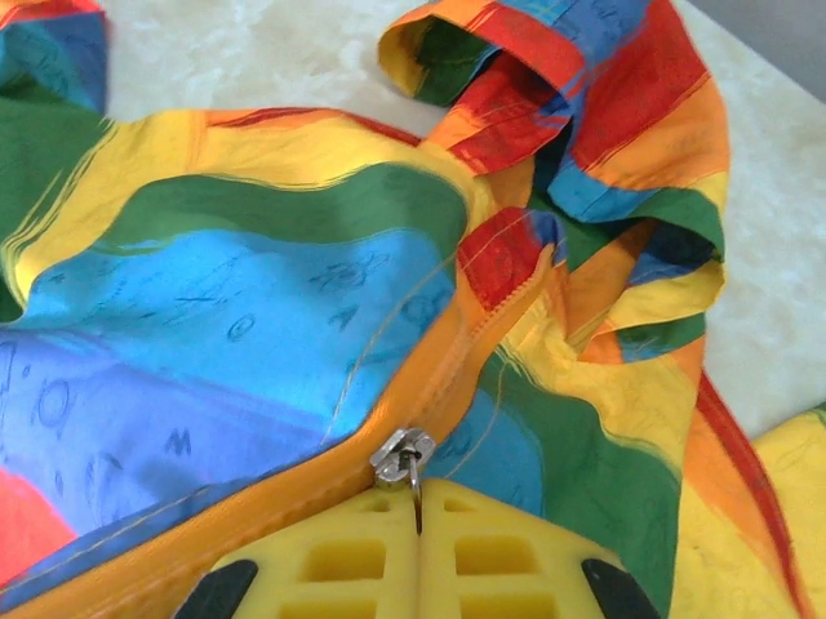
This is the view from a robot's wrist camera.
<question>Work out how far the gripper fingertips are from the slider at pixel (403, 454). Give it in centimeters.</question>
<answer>1.3 centimeters</answer>
